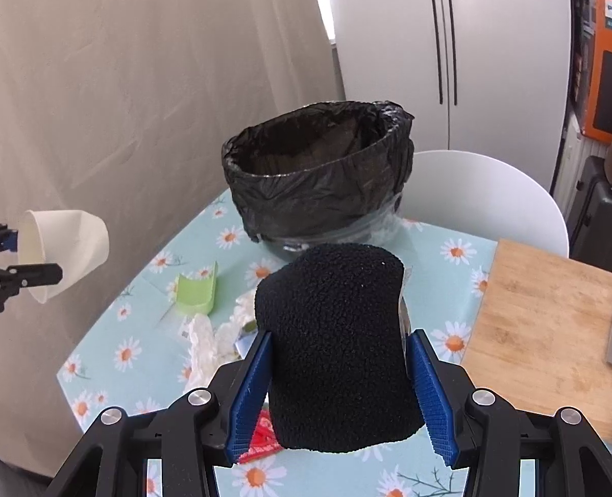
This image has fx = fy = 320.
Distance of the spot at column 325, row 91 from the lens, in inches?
49.9
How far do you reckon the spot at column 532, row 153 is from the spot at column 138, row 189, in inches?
55.8
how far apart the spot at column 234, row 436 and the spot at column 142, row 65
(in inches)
34.1
